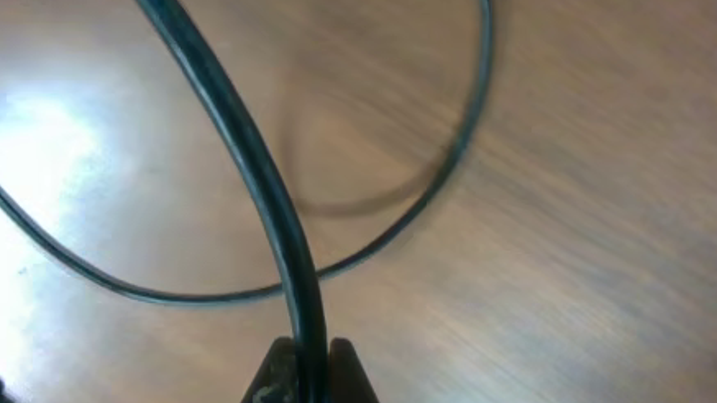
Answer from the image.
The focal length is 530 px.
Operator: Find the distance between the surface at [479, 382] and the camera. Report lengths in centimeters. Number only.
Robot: 28.2
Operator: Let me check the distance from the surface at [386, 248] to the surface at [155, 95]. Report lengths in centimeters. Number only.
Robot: 14.5
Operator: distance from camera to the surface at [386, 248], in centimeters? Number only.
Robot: 27.2
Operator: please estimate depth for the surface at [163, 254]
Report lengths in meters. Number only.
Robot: 0.295
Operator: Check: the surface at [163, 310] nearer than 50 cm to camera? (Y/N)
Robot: Y
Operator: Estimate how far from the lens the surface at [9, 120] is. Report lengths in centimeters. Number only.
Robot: 29.0
